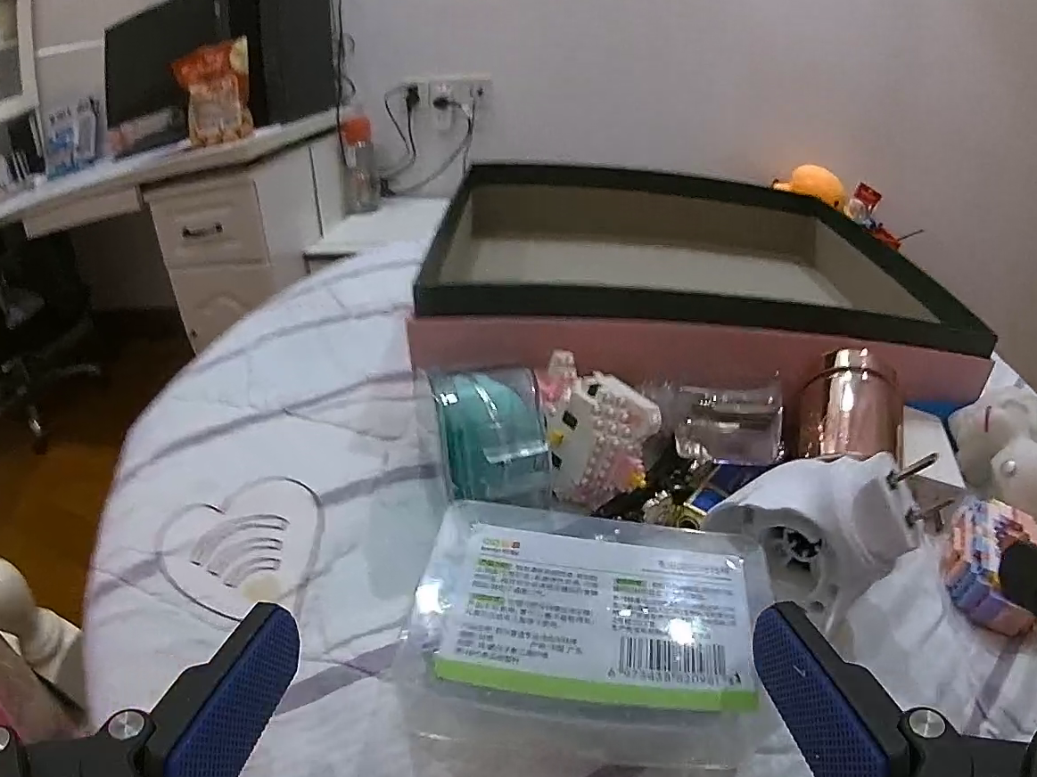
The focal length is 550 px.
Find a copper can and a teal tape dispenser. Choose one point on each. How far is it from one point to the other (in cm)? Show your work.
Copper can: at (850, 405), depth ≈ 17.7 cm
Teal tape dispenser: at (490, 422), depth ≈ 16.2 cm
Gap in the image plane ≈ 13.1 cm
Depth gap = 17.7 - 16.2 = 1.5 cm
Distance = √(gap in the image plane² + depth gap²) = √(13.1² + 1.5²) = 13.2 cm
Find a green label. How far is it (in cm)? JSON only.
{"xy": [596, 620], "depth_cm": 11.9}
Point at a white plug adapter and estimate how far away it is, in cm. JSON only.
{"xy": [818, 521], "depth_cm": 13.2}
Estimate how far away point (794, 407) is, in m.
0.203
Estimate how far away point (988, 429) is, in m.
0.179
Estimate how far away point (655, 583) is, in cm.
12.7
